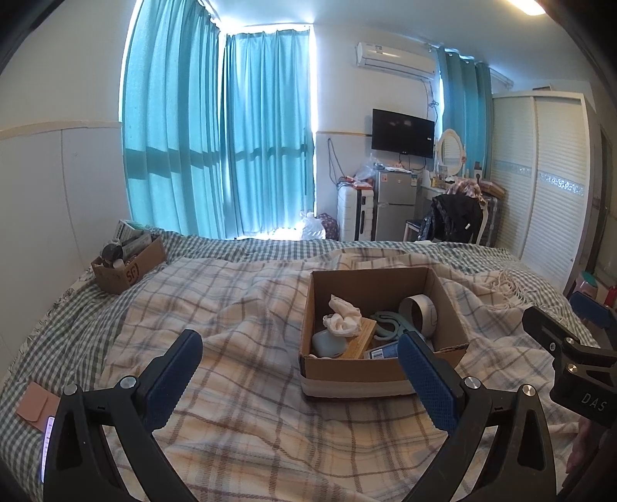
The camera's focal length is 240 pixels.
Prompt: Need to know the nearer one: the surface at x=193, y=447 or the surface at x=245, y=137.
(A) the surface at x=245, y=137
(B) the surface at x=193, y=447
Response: B

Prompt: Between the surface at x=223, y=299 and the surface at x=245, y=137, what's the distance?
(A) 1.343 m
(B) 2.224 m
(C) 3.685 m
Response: B

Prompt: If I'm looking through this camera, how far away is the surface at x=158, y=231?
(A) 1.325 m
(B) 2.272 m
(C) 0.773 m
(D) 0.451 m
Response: C

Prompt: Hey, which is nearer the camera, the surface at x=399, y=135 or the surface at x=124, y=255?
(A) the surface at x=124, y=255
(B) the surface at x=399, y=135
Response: A

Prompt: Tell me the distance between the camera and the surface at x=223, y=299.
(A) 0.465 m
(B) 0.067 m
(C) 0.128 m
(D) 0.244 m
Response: A

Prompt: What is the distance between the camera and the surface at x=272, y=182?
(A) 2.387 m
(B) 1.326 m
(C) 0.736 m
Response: A

